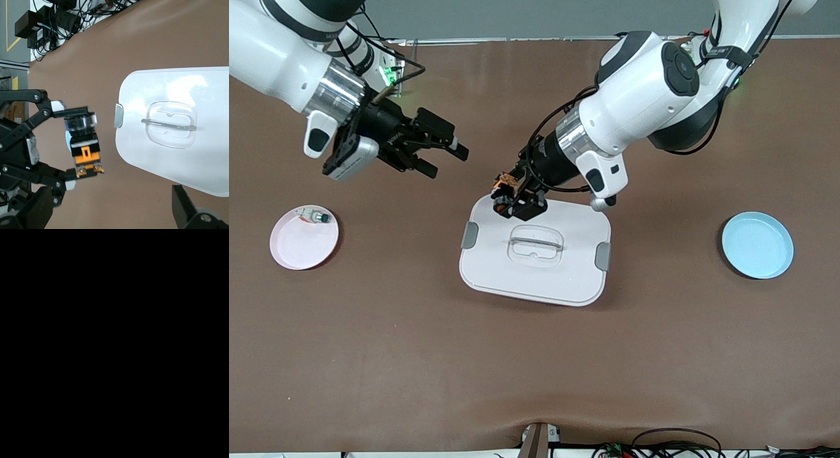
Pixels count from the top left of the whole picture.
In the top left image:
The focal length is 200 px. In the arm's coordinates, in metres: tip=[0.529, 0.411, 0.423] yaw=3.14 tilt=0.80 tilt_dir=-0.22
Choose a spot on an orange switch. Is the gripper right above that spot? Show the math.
Orange switch: at (86, 156)
Where the gripper would land: (228, 151)
Gap right in the picture: about -0.041 m
Gap up in the picture: about 0.022 m (measured parallel to the ground, though from here the point appears below the landing spot)
Picture right, in the arm's axes = (cos(yaw), sin(yaw)) = (cos(3.14), sin(3.14)) = (-1.000, 0.002)
Picture up, in the arm's axes = (-sin(yaw), cos(yaw)) = (-0.002, -1.000)
Move = gap right * picture right + gap up * picture up = -0.041 * (-1.000, 0.002) + 0.022 * (-0.002, -1.000) = (0.041, -0.022) m
Goal = tip + move = (0.529, 0.411) + (0.041, -0.022) = (0.570, 0.389) m
Length of the move = sqrt(0.041^2 + (-0.022)^2) = 0.047 m
Lined up (within 0.02 m)? 0.047 >= 0.02, so no
